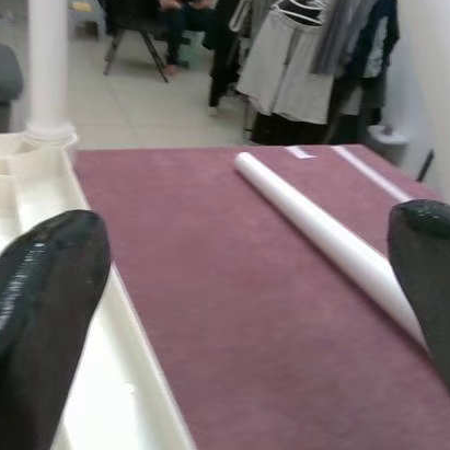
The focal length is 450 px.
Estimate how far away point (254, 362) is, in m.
0.309
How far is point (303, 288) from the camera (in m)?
0.390
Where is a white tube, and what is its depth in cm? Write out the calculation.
Pixel: (357, 258)
Edge pixels: (327, 255), (351, 231)
Size in the image = √((351 - 327)² + (255 - 231)²) = 34 px
Physical size ≈ 3.2 cm
Distance = focal length × physical size / size in the image = 450 × 3.2 / 34 = 42.4 cm
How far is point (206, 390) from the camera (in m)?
0.284
